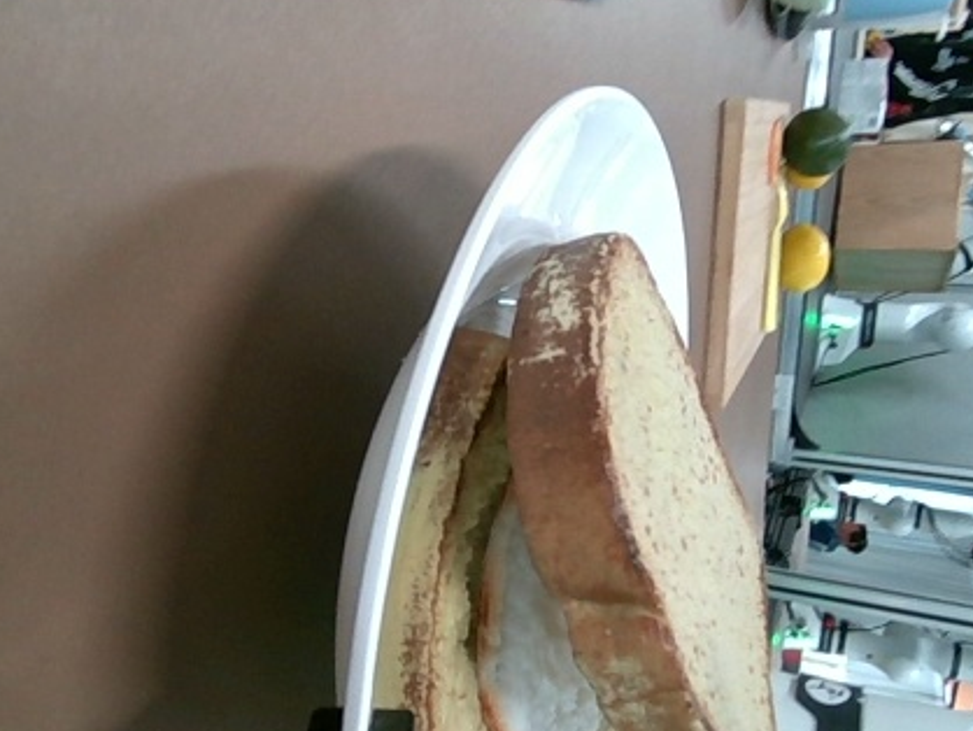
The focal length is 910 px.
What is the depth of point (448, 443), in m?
0.18
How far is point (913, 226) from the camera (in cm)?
249.8
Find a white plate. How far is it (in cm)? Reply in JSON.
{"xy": [587, 173], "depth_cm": 22.4}
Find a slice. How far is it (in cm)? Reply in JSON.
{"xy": [645, 545], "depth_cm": 17.1}
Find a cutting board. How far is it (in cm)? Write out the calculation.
Pixel: (743, 273)
Edge pixels: (735, 389), (757, 101)
Apparent size = √((757 - 735)² + (389 - 101)²) = 289 px
Actual size ≈ 23.3 cm
Distance = focal length · actual size / apparent size = 910 · 23.3 / 289 = 73.4 cm
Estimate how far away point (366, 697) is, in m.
0.13
